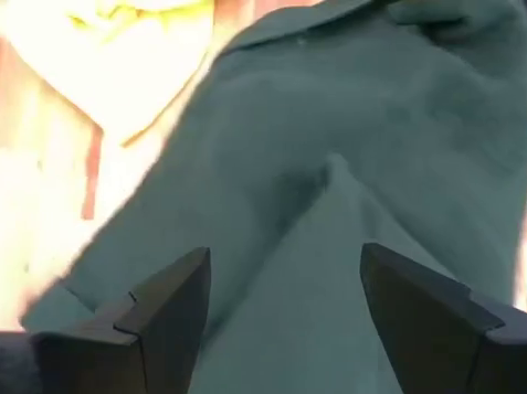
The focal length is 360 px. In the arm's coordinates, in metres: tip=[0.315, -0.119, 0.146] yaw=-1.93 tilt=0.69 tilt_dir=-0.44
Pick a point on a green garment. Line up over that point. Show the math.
Green garment: pixel (354, 141)
Going straight down, the gripper lands at: (261, 298)
Error right in the picture: about 0.070 m
Error up in the picture: about 0.113 m
Picture right, in the arm's axes = (cos(yaw), sin(yaw)) = (cos(-1.93), sin(-1.93)) = (-0.352, -0.936)
Picture up, in the arm's axes = (-sin(yaw), cos(yaw)) = (0.936, -0.352)
Move = error right * picture right + error up * picture up = 0.070 * (-0.352, -0.936) + 0.113 * (0.936, -0.352) = (0.081, -0.105) m
Goal = tip + move = (0.315, -0.119) + (0.081, -0.105) = (0.396, -0.224) m
Length of the move = sqrt(0.081^2 + (-0.105)^2) = 0.133 m
Lined up before the move (within 0.02 m)? 0.133 >= 0.02, so no
